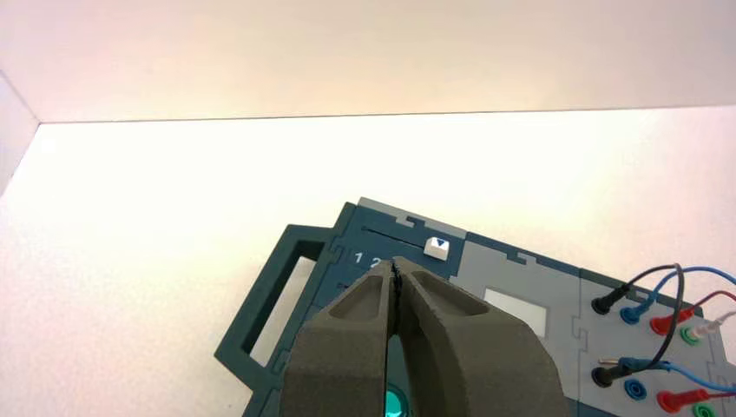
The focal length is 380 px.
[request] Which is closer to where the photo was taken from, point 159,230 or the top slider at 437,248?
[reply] The top slider at 437,248 is closest.
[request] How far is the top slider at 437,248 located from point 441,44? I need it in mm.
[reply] That's roughly 292 mm.
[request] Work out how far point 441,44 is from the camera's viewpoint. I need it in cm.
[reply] About 46.8 cm.
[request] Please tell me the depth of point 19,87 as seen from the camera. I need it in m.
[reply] 0.446 m or so.
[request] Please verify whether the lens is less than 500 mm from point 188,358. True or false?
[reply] true
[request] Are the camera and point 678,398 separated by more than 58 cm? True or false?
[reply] false
